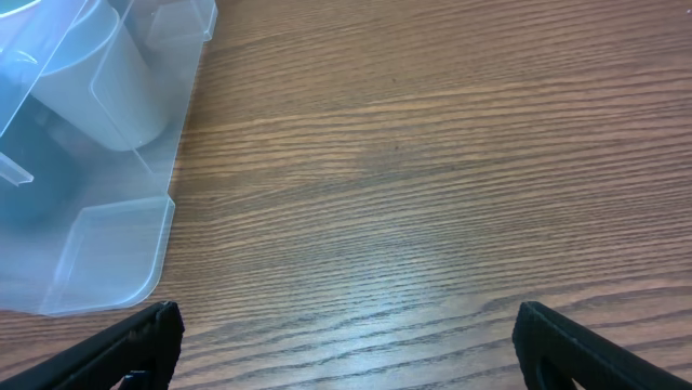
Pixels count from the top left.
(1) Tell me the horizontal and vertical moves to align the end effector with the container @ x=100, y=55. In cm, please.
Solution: left 13.8; up 6.0
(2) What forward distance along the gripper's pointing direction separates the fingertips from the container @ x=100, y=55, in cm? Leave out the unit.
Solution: 13.8
